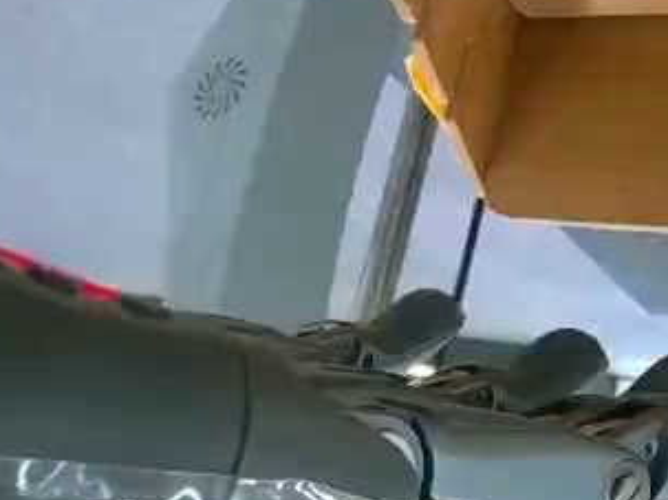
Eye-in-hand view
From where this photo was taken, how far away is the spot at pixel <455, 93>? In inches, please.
About 9.7 inches from the camera.

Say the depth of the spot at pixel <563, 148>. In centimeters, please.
About 25.0 centimeters.

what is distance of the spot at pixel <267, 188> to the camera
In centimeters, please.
Roughly 123.9 centimeters from the viewpoint.

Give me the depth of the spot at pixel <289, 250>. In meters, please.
Around 1.273 meters.

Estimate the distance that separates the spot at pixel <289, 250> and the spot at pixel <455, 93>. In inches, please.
Around 40.6 inches.

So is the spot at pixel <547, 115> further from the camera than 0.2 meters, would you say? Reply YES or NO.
YES

